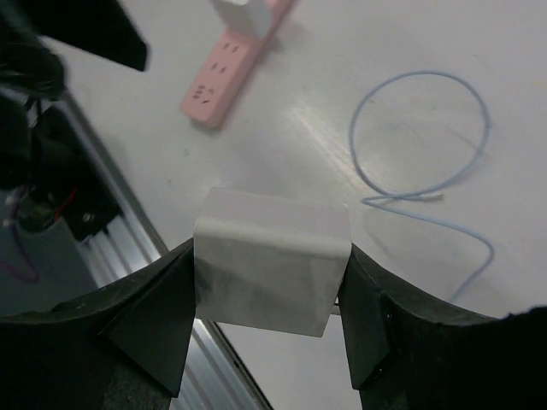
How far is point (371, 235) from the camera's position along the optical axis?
13.24 inches

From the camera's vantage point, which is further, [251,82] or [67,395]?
[251,82]

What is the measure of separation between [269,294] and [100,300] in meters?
0.063

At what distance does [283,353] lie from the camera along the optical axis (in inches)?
13.32

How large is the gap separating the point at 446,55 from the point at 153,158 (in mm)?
356

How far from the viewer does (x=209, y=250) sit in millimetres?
119

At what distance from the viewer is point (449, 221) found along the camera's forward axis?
1.047ft

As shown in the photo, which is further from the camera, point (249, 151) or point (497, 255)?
point (249, 151)

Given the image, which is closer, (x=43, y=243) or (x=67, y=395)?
(x=67, y=395)

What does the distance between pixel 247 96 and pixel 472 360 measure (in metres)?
0.392

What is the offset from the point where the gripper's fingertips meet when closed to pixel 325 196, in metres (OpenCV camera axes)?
(0.053, -0.025, 0.206)

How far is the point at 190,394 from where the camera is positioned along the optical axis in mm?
356

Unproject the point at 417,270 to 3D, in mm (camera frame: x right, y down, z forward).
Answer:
(131, 64, 319)

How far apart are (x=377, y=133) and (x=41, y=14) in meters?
0.290

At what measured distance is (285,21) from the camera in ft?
1.332

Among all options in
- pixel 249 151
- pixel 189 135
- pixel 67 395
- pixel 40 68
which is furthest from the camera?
pixel 189 135

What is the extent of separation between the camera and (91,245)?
42.2 centimetres

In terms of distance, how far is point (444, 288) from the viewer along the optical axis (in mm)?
310

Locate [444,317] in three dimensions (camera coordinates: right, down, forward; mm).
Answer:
(31, 22, 63)

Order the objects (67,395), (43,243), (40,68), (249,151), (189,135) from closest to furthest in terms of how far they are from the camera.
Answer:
(67,395), (40,68), (249,151), (189,135), (43,243)

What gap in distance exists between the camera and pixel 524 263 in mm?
297

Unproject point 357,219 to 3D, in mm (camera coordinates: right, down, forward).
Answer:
(79, 16, 343)

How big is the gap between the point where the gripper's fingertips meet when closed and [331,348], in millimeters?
224

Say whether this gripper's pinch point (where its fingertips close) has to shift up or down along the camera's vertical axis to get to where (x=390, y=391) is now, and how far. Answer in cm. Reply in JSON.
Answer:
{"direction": "down", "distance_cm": 2.4}

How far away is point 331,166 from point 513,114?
0.181 meters

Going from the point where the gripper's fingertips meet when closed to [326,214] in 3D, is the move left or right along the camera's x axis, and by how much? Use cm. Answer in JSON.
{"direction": "right", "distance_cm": 2.3}

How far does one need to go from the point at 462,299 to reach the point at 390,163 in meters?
0.145
